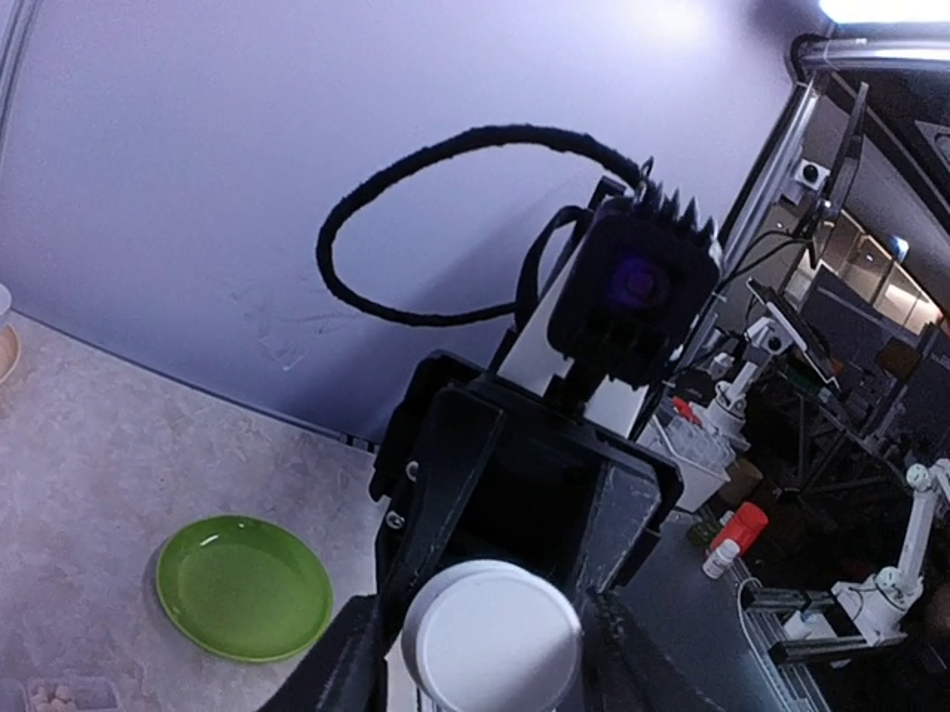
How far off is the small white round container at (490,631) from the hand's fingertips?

1.2 cm

